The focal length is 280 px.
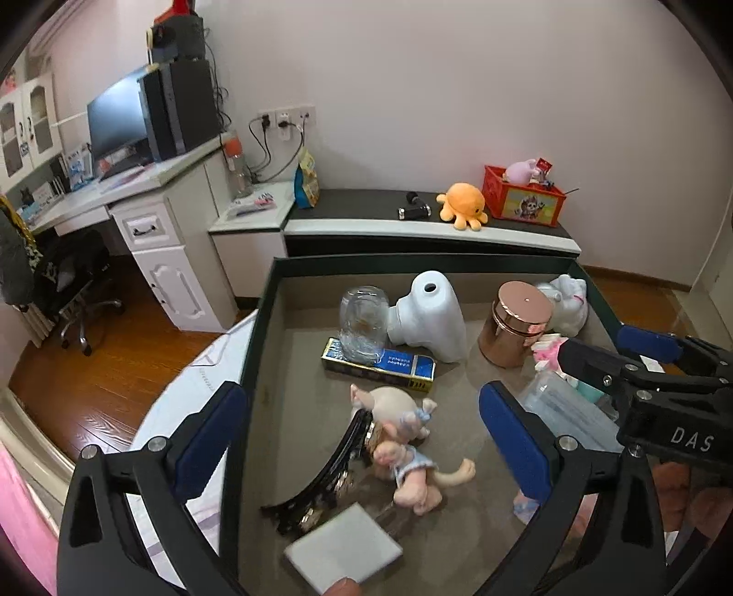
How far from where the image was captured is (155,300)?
1.260 metres

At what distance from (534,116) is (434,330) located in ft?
4.140

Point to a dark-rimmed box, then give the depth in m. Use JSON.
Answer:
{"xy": [257, 330], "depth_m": 0.166}

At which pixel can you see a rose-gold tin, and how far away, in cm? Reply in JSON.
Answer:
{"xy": [516, 323], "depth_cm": 16.9}

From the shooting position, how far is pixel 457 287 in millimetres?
227

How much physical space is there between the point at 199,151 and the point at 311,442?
1.017 m

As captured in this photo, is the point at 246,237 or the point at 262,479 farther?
the point at 246,237

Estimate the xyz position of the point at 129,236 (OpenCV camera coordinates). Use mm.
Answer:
(-822, -232, 737)

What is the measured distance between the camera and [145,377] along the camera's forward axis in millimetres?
936

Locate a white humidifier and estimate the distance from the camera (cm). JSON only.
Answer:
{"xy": [431, 317], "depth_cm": 17.9}

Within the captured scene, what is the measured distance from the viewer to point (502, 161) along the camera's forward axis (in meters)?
1.018

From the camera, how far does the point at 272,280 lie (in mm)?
199

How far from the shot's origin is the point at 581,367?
10.1 centimetres

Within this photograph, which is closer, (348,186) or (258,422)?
(258,422)

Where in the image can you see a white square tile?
[344, 550]

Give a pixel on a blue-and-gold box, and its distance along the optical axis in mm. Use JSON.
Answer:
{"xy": [380, 365], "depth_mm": 186}

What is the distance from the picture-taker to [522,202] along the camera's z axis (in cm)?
93.2

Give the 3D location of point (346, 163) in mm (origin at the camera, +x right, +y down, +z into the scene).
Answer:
(-57, -585, 1094)

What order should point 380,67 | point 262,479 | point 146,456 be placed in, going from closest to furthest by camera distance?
1. point 146,456
2. point 262,479
3. point 380,67

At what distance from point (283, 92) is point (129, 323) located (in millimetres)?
1364

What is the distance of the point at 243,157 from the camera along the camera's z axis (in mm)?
1003

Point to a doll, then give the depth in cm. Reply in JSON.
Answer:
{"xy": [415, 467], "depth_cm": 11.9}

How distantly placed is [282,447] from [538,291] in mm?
211
